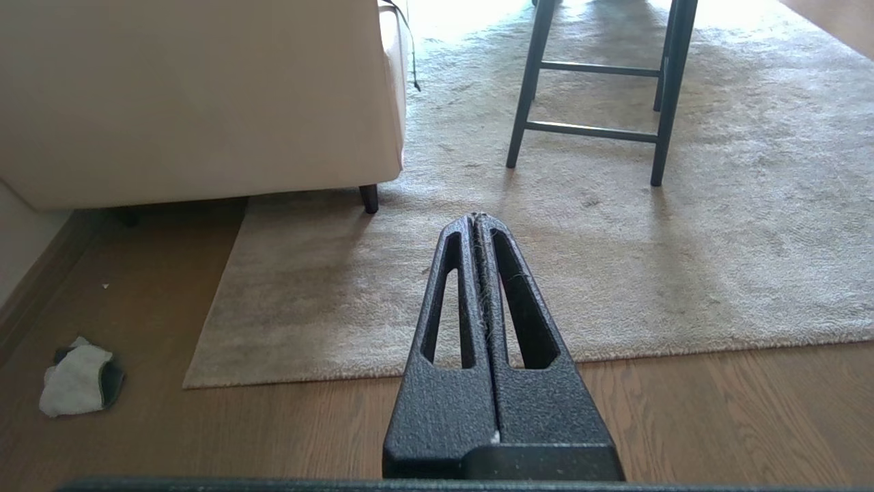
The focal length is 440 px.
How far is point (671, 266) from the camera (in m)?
0.93
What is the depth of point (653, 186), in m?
1.10
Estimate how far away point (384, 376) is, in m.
0.82
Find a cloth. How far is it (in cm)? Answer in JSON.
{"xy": [76, 379], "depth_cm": 81.6}
